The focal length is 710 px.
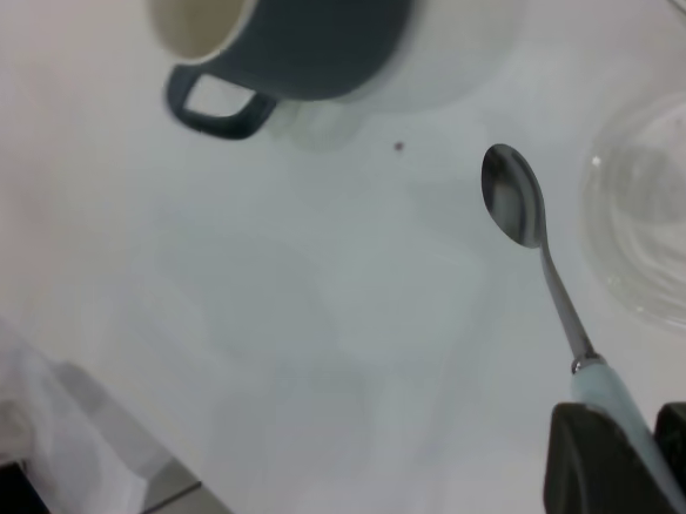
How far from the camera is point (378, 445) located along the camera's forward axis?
13.36 inches

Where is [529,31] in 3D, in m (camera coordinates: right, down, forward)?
(0.071, -0.087, 0.276)

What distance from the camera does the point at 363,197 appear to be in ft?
1.106

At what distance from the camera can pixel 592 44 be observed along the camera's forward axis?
0.260 meters

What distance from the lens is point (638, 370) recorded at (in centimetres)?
25.4

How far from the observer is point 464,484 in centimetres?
30.7

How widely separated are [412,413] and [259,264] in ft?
0.403

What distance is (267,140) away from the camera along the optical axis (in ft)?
1.250

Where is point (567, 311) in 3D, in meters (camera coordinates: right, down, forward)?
(0.084, 0.020, 0.267)

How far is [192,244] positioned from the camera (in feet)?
1.420

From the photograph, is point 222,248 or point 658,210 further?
point 222,248

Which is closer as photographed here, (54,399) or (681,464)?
(681,464)

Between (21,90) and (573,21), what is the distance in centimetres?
45.9

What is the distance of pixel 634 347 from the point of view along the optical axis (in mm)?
255

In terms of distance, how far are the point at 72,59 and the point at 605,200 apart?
404 mm

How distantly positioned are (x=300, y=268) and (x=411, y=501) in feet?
0.415

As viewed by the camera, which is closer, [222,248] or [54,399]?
[222,248]

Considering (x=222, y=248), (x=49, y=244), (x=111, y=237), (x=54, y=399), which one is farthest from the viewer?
(x=54, y=399)

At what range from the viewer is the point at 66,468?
125.0cm

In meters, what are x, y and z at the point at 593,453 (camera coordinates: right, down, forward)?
(0.036, 0.029, 0.104)

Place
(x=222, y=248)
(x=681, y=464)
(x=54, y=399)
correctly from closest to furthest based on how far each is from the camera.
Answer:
(x=681, y=464) → (x=222, y=248) → (x=54, y=399)

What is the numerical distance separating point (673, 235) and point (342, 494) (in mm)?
204

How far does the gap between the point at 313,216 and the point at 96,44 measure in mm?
236
